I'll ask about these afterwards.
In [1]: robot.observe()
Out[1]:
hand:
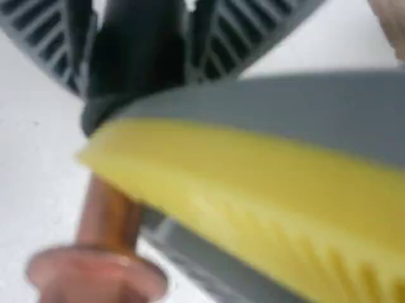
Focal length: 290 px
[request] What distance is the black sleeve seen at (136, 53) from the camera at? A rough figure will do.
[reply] Its depth is about 8 cm.
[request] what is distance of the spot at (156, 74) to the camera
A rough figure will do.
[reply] Approximately 8 cm.
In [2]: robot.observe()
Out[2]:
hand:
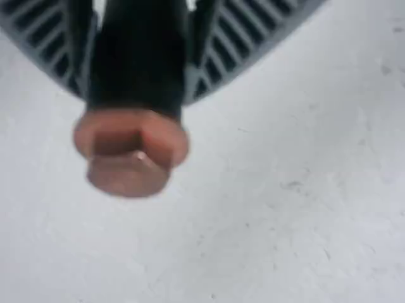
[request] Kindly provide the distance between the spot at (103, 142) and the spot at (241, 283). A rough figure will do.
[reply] It's about 17 cm.
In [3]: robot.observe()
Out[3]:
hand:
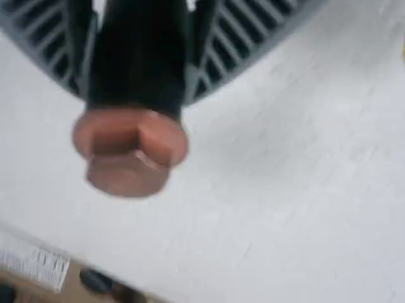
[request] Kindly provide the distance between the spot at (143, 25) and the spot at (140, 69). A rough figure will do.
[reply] It comes to 2 cm.
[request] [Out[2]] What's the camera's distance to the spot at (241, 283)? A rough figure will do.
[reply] Roughly 22 cm from the viewpoint.
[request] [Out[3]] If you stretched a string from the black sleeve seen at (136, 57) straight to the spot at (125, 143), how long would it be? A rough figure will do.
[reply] Best guess: 3 cm.
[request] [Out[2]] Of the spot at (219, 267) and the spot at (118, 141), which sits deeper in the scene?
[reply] Looks like the spot at (219, 267).
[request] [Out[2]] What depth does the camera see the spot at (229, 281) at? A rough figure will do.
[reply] I'd estimate 22 cm.
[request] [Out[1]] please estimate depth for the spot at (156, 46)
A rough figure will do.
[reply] Somewhere near 8 cm.
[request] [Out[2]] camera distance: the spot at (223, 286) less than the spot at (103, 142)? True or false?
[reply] false
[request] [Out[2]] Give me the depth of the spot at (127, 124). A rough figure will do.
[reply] That's 10 cm.
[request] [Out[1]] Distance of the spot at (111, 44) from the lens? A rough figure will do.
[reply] 8 cm, roughly.
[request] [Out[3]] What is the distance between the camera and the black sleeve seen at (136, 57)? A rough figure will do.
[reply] I'd estimate 10 cm.
